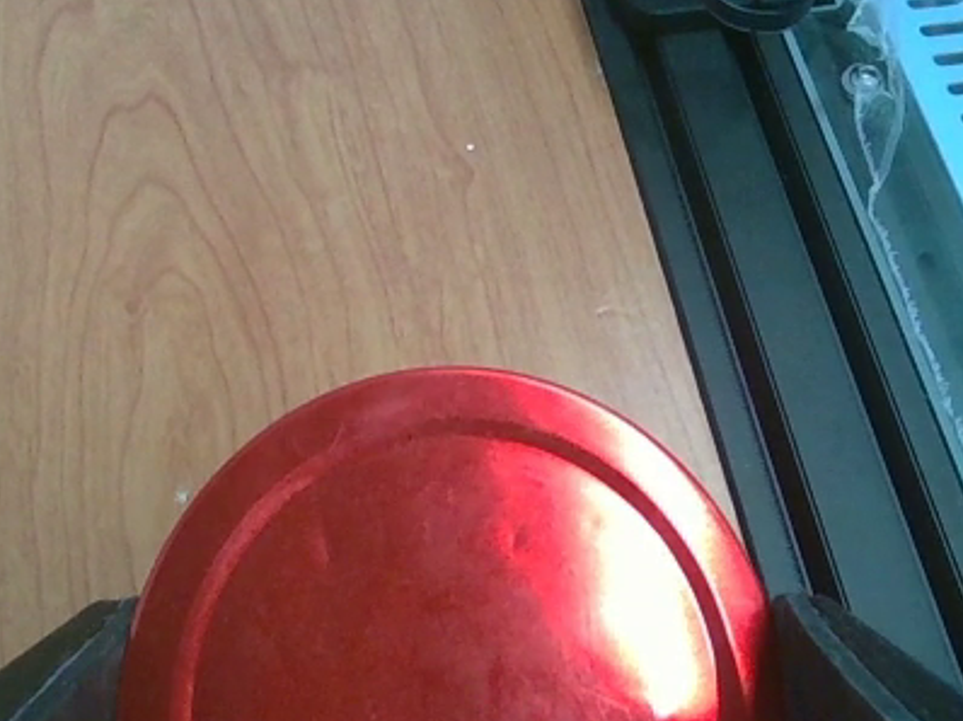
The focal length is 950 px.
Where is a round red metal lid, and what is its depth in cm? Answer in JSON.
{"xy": [446, 654], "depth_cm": 8.4}
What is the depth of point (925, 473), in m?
0.236
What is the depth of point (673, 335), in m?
0.248
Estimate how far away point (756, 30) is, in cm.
28.0
